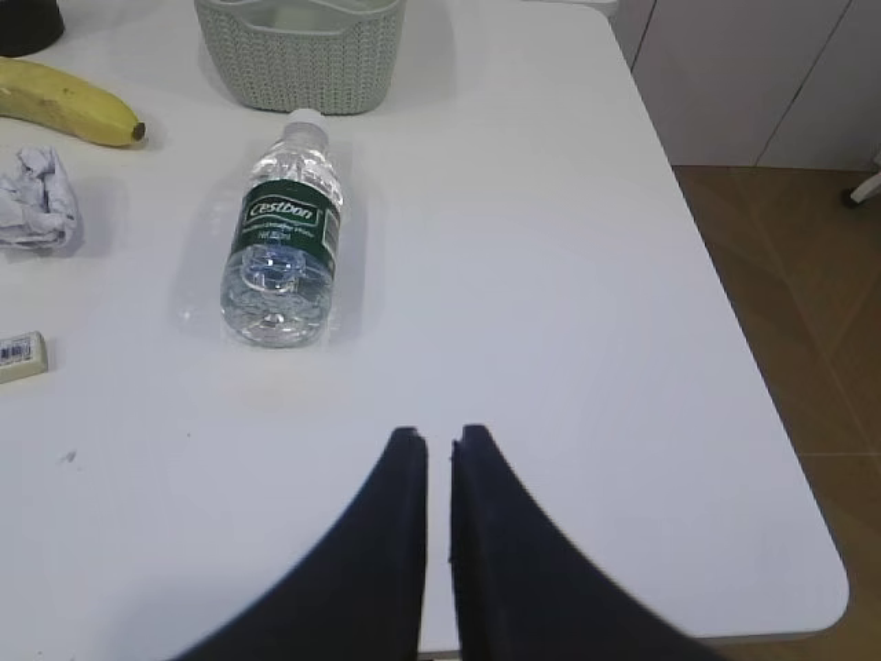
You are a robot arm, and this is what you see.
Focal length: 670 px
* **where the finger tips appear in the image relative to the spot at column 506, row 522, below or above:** above
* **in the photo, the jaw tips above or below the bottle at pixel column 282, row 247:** below
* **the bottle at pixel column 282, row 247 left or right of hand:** left
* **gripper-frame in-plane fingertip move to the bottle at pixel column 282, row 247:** 80mm to the left, 50mm down
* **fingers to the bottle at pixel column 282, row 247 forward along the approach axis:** 250mm
